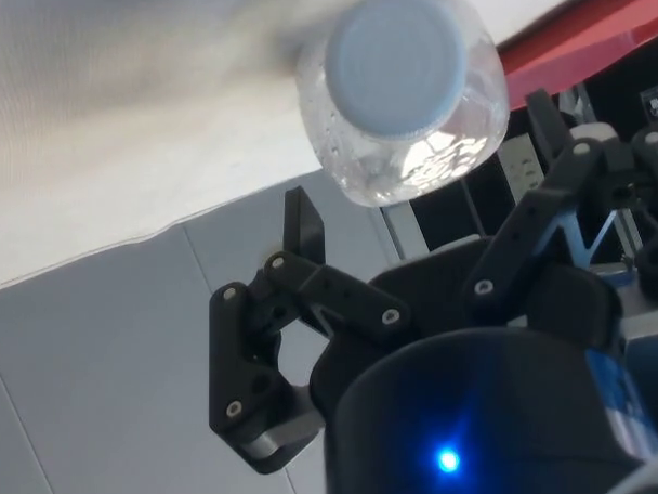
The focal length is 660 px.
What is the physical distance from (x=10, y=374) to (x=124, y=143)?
0.937 meters

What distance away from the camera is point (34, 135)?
0.670 feet

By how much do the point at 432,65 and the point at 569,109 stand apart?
2165mm

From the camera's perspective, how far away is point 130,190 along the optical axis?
37.0cm

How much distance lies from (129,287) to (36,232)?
0.775 m

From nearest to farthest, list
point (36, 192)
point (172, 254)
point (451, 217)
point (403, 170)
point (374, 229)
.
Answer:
1. point (403, 170)
2. point (36, 192)
3. point (172, 254)
4. point (374, 229)
5. point (451, 217)

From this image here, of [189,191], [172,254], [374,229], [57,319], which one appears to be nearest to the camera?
[189,191]

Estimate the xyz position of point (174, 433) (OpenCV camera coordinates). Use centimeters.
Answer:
(-27.1, 32.8, 115.5)

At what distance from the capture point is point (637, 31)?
22.59 inches

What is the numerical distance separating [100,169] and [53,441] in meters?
0.927

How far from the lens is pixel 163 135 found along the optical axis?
0.269 m

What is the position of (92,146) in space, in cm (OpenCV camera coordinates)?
(-8.6, -3.6, 24.3)

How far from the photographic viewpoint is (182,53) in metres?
0.181

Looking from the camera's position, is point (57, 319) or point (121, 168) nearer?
point (121, 168)

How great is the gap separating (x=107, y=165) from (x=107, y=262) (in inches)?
35.23

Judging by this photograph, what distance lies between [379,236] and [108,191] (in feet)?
3.185

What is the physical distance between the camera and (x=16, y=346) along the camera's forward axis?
1063 millimetres

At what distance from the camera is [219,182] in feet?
1.609

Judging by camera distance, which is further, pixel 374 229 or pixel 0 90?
pixel 374 229

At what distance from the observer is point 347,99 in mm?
147

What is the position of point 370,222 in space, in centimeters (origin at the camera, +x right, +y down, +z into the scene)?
(8.2, -4.8, 129.1)

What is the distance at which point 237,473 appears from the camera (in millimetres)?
1193
